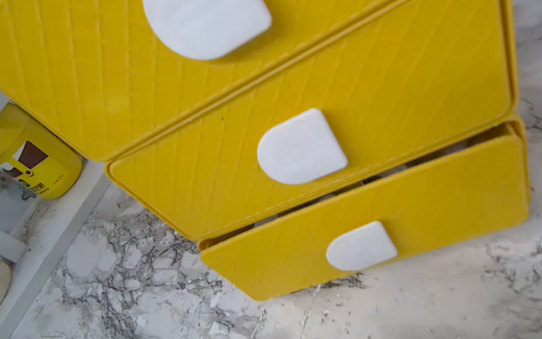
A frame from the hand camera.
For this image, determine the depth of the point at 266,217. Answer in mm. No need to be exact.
215
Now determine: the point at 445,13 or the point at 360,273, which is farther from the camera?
point at 360,273
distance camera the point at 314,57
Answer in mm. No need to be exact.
158
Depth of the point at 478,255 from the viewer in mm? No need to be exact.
228
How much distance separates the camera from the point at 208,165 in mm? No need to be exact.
193
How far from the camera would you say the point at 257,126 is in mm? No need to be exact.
179
